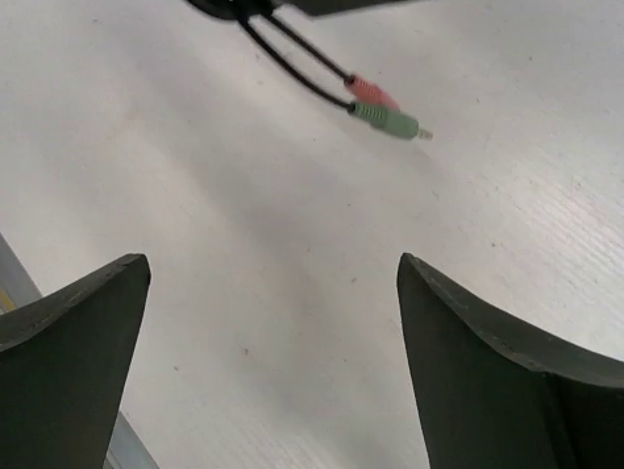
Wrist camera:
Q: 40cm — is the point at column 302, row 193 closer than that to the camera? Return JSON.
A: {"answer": true}
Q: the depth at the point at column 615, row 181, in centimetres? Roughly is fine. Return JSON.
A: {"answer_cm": 26}
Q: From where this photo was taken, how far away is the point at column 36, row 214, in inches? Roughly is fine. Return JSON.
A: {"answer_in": 12}
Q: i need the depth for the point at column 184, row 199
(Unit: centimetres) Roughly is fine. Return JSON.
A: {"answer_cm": 30}
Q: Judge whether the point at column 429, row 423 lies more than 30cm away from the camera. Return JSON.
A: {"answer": false}
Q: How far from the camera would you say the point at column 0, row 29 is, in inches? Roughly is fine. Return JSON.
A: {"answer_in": 14}
